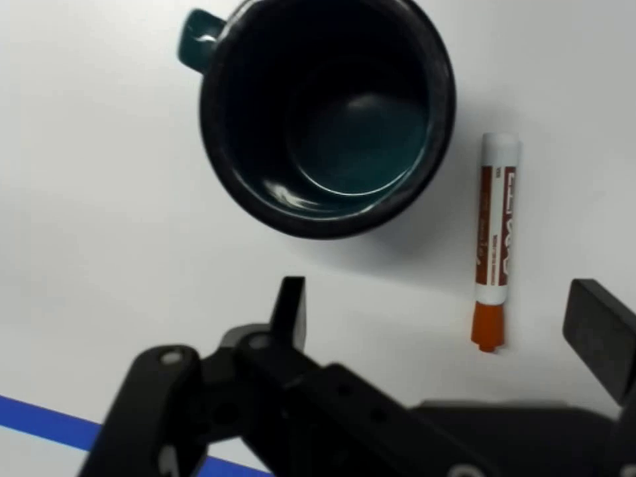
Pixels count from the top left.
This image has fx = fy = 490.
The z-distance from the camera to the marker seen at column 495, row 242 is 257 mm.
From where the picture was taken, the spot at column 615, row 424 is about 78 mm away.
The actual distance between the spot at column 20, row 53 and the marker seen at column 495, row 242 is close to 313 mm.
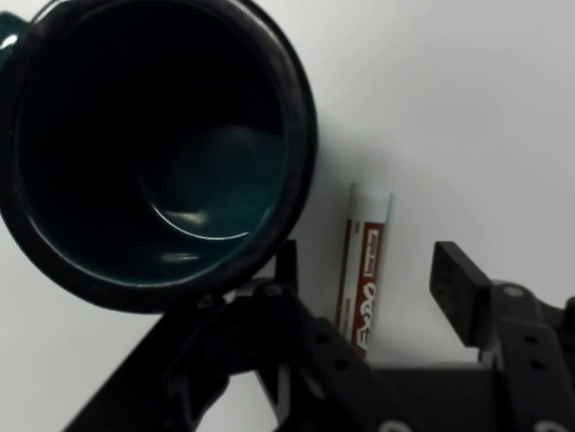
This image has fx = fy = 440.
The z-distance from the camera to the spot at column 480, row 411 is 85 mm.
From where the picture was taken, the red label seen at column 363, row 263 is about 208 mm away.
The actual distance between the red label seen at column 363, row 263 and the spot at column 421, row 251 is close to 30 mm.
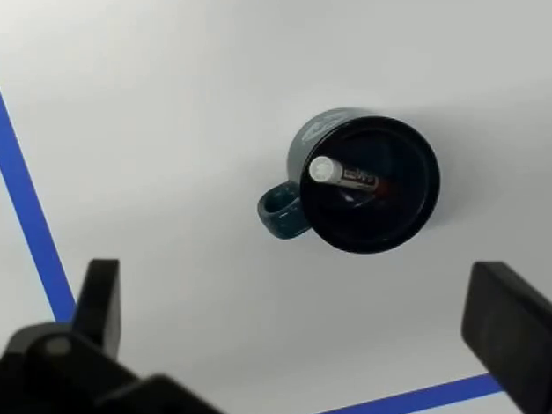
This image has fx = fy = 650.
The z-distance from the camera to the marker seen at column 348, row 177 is 490 mm.
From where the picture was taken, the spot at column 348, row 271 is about 612 mm away.
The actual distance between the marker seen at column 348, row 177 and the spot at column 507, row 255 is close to 217 mm.
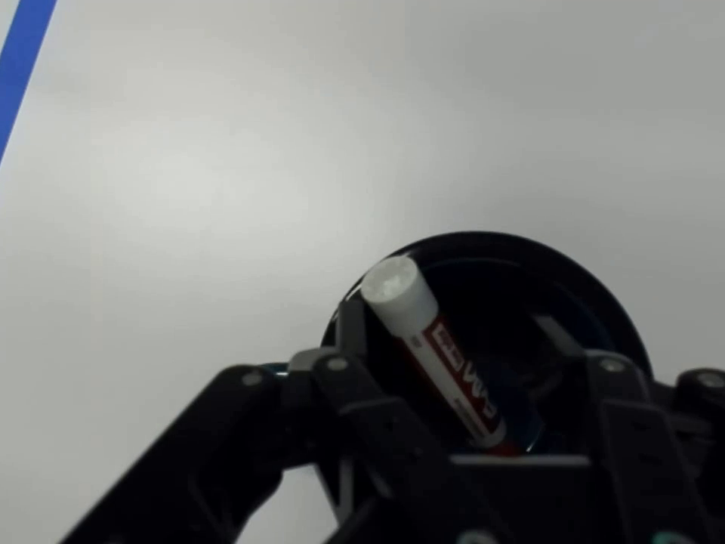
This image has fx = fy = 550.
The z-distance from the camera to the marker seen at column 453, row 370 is 180 mm.
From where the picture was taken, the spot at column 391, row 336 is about 171 mm away.
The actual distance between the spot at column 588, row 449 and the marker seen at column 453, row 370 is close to 77 mm.
